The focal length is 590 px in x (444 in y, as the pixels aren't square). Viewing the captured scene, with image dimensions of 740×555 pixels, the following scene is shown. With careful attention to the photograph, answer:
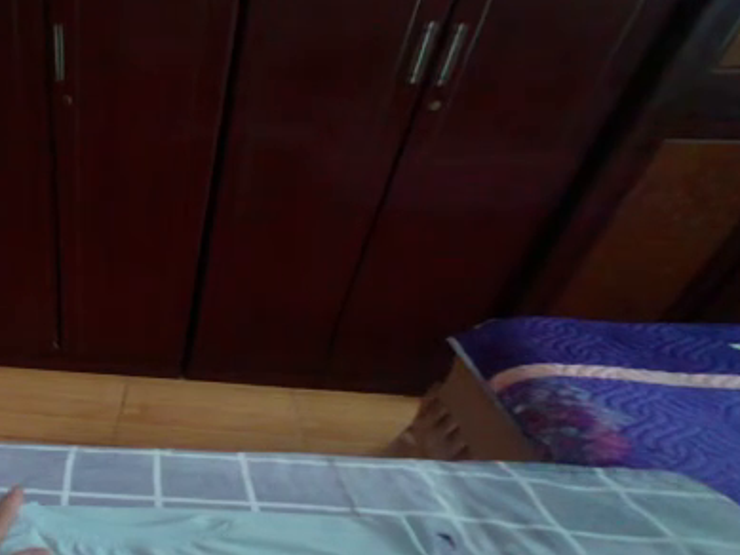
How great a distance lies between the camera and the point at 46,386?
151.0 cm

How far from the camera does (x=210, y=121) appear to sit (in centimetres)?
135.5

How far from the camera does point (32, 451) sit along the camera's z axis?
42.5 cm

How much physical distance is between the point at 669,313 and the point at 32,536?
5.120ft

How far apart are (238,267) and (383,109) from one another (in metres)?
0.516

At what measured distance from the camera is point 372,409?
5.780ft

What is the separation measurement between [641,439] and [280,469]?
65.6 cm

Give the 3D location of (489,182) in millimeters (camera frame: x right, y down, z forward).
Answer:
(217, -254, 1556)

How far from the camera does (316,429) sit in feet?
5.174

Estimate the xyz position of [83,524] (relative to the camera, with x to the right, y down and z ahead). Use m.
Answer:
(-0.183, 0.230, 0.360)

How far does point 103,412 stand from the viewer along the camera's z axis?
1.446 m

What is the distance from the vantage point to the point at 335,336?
1.721 meters

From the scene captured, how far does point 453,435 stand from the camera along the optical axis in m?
1.241

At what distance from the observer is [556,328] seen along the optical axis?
1.362m

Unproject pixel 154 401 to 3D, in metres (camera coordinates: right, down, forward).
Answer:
(-0.546, 0.442, 1.578)
